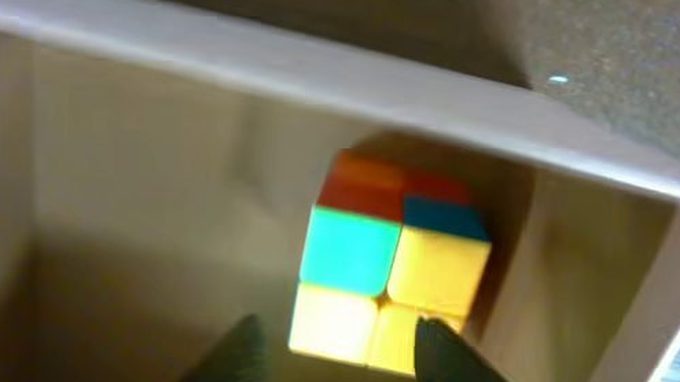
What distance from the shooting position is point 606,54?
0.485 feet

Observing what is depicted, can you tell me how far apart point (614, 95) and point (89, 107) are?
195 millimetres

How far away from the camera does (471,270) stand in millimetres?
124

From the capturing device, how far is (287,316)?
0.198 m

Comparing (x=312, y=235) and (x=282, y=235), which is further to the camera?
(x=282, y=235)

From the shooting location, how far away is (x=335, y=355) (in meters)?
0.138

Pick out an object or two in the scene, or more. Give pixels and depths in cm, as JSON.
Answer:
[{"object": "cube", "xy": [390, 274], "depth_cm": 12.7}]

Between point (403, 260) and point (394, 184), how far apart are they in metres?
0.032

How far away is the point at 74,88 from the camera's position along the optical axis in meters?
0.172

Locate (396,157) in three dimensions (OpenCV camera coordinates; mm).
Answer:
(21, -13, 167)

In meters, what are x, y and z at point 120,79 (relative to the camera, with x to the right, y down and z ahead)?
(-0.083, -0.043, 0.168)

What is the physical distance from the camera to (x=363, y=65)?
0.402 feet

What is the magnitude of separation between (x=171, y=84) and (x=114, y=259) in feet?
0.275

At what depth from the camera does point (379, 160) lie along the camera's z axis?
0.550ft

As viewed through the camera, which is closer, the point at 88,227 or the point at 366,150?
the point at 366,150

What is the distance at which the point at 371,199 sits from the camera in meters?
0.133

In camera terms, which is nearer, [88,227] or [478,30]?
[478,30]

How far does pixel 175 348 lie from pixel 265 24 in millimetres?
152
